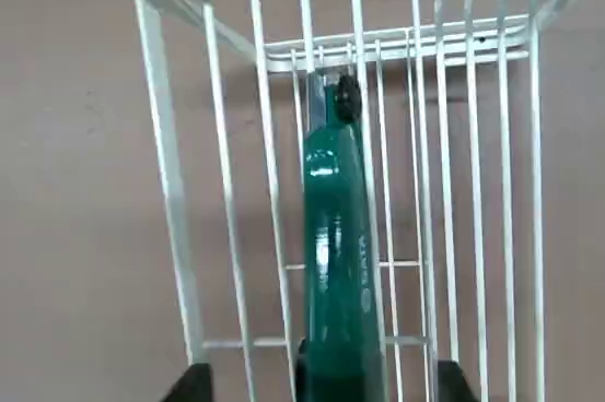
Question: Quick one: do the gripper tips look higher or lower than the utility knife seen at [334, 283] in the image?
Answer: The gripper tips are lower in the image.

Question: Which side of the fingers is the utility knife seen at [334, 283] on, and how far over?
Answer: About 0.003m right.

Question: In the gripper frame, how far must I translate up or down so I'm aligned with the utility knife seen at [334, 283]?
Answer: Shift 0.034m up to line up.

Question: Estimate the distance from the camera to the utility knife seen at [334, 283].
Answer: Estimated at 0.144m.

